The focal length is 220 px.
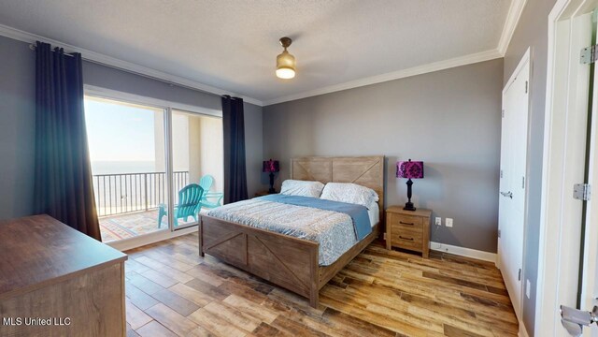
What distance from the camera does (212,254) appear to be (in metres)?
2.84

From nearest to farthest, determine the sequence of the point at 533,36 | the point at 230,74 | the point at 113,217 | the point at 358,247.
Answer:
the point at 533,36 → the point at 358,247 → the point at 230,74 → the point at 113,217

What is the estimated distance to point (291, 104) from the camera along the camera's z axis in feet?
15.3

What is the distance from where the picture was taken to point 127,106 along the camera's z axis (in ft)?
11.3

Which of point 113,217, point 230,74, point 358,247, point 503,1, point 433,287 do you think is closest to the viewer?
point 503,1

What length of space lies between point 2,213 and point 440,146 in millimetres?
5120

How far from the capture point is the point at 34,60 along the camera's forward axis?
8.03 feet

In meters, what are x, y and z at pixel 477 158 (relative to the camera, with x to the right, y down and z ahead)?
(2.29, -0.13, 2.85)

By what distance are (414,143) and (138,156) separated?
5.14 m

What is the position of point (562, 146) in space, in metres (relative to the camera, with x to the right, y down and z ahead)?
(1.38, -0.12, 1.17)

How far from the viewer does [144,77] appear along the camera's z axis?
3.28m

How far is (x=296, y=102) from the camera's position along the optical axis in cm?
457

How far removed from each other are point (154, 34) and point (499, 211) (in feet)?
14.3

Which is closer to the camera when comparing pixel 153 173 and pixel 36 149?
pixel 36 149

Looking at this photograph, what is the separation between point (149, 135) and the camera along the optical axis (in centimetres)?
437

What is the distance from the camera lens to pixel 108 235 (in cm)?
370

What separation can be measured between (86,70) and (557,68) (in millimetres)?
4383

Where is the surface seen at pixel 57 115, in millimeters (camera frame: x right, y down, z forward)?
(-2721, -595, 2506)

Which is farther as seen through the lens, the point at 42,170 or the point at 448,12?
the point at 42,170

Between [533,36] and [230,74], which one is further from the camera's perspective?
[230,74]

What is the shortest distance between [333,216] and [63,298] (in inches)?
83.2

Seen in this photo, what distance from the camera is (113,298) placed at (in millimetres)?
1021

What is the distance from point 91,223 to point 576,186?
14.0 feet
